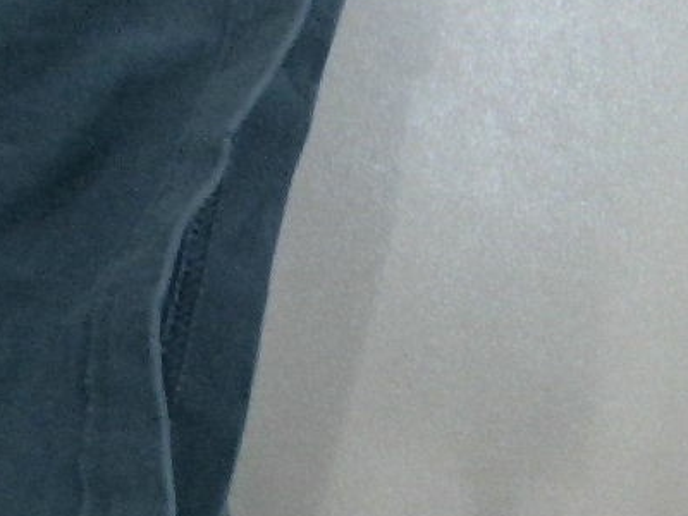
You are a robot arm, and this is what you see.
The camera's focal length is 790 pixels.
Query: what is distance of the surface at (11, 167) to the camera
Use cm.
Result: Looks like 16.4 centimetres.
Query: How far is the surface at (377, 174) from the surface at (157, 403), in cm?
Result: The distance is about 7.3 centimetres.
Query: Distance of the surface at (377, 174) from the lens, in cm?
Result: Approximately 18.8 centimetres.
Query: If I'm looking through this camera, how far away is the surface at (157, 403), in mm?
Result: Roughly 160 millimetres from the viewpoint.
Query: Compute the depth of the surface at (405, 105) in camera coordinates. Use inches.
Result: The camera is 7.6 inches from the surface at (405, 105).
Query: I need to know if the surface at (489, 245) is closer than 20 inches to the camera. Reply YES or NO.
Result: YES
